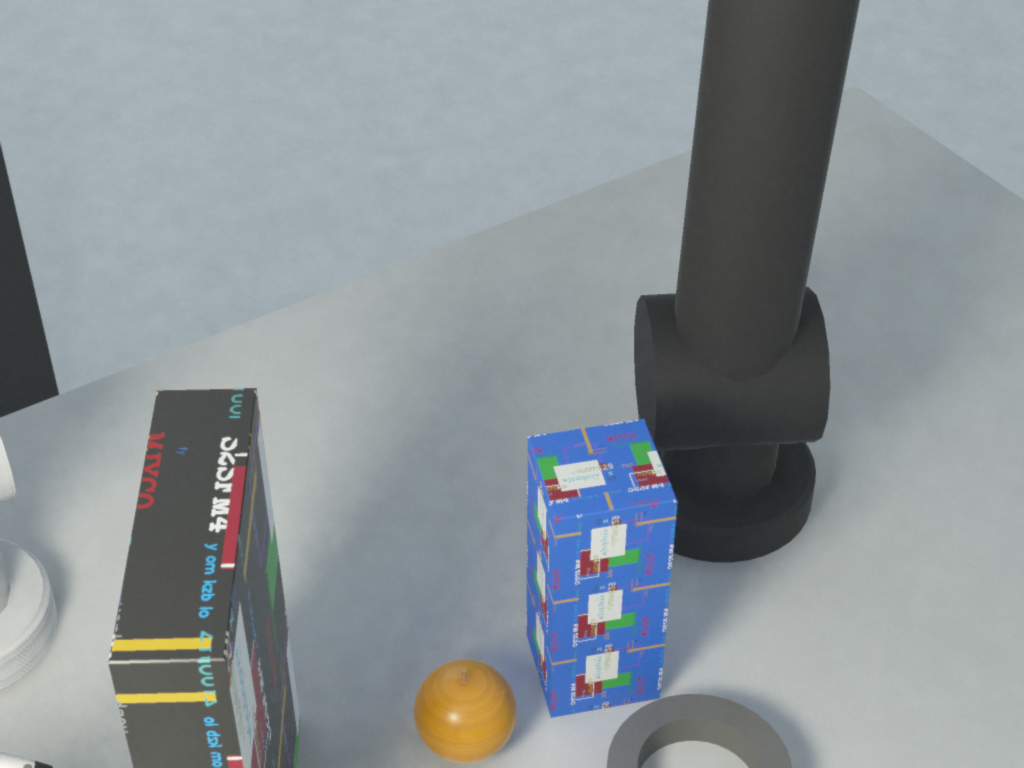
Euclidean the spot at pixel <663, 700>–the box near <598, 565>: 124 mm
closer: the spot at pixel <663, 700> or the spot at pixel <920, 410>: The spot at pixel <663, 700>
distance camera to the box near <598, 565>: 1041 mm
the spot at pixel <283, 733> distance from lens: 1030 mm
lens-to-spot at pixel <141, 659> distance: 800 mm
